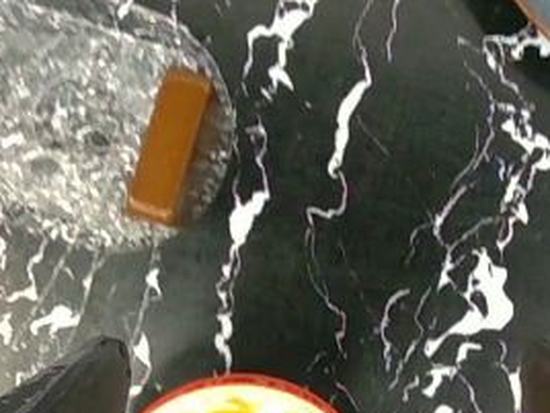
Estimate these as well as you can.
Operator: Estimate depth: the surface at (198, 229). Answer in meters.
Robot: approx. 0.392 m
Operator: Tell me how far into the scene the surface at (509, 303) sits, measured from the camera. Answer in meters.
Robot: approx. 0.390 m
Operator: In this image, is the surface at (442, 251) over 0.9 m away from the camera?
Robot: no
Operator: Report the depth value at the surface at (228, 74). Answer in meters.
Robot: approx. 0.396 m
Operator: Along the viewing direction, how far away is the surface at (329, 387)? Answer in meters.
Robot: approx. 0.387 m
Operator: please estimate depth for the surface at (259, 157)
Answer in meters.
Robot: approx. 0.394 m
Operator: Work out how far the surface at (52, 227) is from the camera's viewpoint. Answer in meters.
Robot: approx. 0.391 m
